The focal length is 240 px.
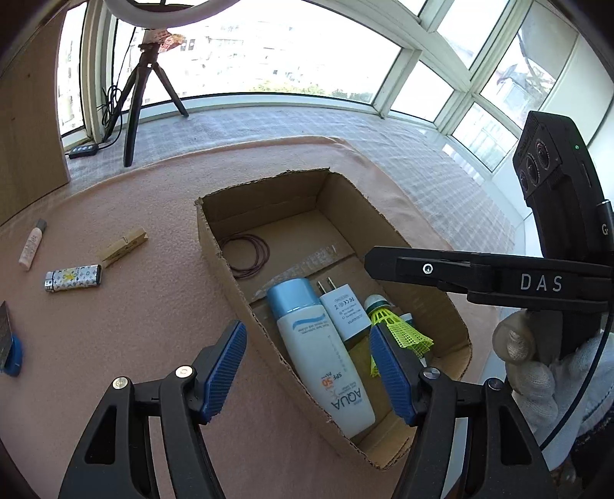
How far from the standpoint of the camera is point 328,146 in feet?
1.549

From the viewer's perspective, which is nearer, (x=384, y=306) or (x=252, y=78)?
(x=384, y=306)

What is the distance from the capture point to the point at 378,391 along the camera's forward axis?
0.218 m

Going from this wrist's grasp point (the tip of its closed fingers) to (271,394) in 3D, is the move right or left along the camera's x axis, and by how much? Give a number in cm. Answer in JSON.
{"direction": "left", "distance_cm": 3.2}

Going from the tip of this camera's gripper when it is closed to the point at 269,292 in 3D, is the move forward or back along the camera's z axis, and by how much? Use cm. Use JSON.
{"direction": "forward", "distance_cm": 9.3}

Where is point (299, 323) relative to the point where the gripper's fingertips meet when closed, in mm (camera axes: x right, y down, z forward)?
(-7, 20, 67)

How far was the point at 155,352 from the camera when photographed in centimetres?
17.3

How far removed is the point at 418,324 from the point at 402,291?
4.7 centimetres

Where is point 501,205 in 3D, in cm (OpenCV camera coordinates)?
(93.9, -26.3, 84.3)

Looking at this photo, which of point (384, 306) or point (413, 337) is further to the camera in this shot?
point (384, 306)

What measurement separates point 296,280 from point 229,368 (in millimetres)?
144

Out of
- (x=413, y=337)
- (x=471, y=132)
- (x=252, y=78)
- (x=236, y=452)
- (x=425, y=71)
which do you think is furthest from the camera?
(x=471, y=132)

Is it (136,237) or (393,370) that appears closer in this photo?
(393,370)

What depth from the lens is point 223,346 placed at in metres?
0.089

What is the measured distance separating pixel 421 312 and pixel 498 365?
10.12 inches

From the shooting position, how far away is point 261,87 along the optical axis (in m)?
0.514

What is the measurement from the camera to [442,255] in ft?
0.412

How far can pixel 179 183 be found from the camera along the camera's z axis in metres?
0.290

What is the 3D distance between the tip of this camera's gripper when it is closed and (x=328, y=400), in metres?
0.085

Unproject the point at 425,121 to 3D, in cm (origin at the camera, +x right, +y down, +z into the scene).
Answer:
(68.0, -79.6, 108.0)

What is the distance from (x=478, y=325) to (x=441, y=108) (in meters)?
1.429

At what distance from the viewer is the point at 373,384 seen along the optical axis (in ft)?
0.725

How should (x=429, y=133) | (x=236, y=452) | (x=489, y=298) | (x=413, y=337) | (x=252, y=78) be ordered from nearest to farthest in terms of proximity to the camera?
(x=489, y=298) < (x=236, y=452) < (x=413, y=337) < (x=252, y=78) < (x=429, y=133)

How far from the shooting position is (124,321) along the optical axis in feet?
0.576

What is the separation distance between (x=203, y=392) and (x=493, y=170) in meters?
1.911

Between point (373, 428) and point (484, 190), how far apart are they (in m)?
1.076

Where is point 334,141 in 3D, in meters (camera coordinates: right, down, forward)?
(0.061, -0.269, 0.494)
